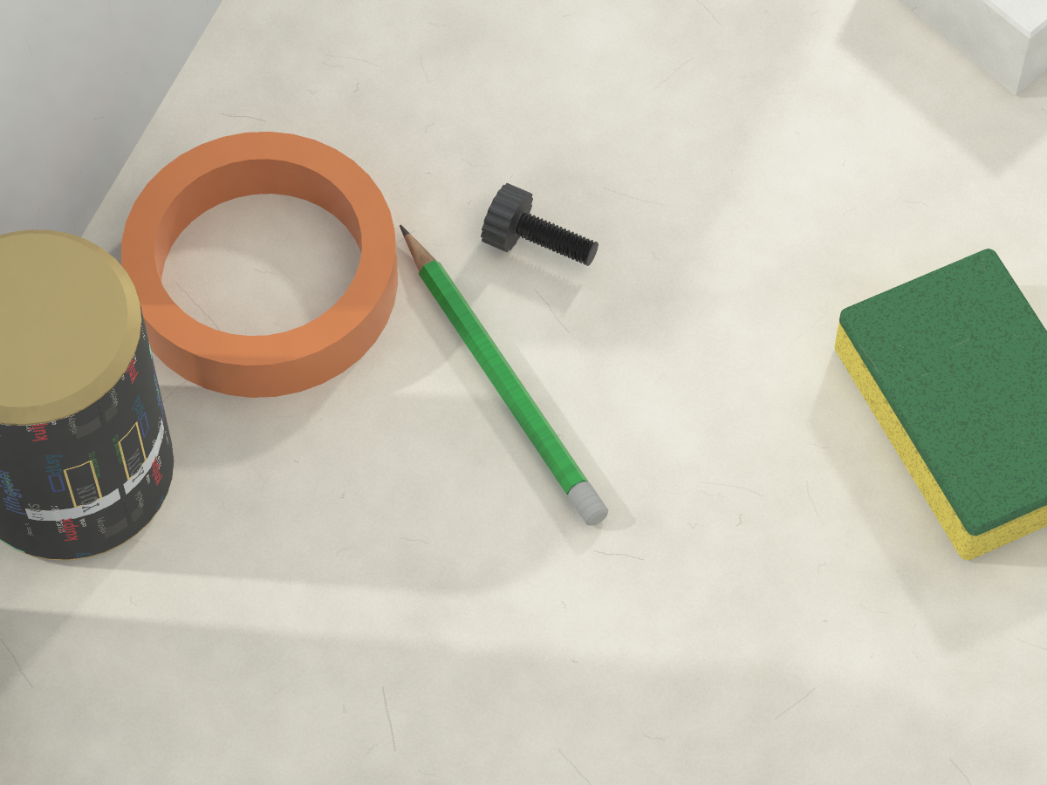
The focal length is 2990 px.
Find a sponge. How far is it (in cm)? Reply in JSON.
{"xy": [959, 395], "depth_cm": 106.1}
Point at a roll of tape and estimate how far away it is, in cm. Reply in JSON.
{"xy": [262, 174], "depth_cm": 112.2}
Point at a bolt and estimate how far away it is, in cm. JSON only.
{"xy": [519, 222], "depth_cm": 110.9}
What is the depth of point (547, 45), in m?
1.166
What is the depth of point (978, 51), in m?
1.154
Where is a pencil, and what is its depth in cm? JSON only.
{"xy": [508, 385], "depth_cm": 108.4}
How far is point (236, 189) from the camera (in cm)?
112.8
